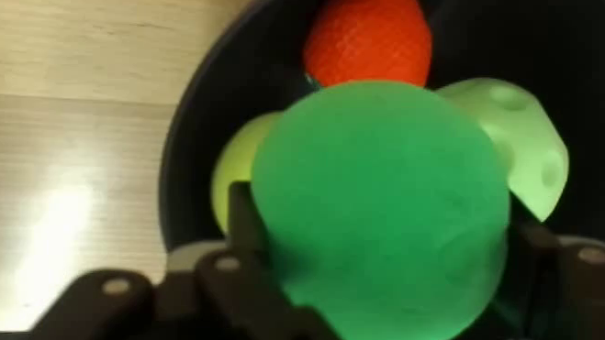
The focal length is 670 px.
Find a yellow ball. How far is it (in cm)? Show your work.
Location: (234, 165)
Opposite edges: (214, 213), (258, 117)
Span in the image = √((258 - 214)² + (213 - 117)²) = 106 px
Physical span ≈ 3.9 cm
Distance from the camera = focal length · physical span / span in the image = 670 · 3.9 / 106 = 24.7 cm
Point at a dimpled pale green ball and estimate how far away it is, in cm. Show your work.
Location: (495, 101)
Opposite edges: (475, 79), (560, 195)
Span in the image = √((560 - 475)² + (195 - 79)²) = 144 px
Physical span ≈ 5.2 cm
Distance from the camera = focal length · physical span / span in the image = 670 · 5.2 / 144 = 24.2 cm
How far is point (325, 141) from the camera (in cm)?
14.8
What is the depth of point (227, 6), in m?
0.256
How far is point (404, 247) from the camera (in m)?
0.141
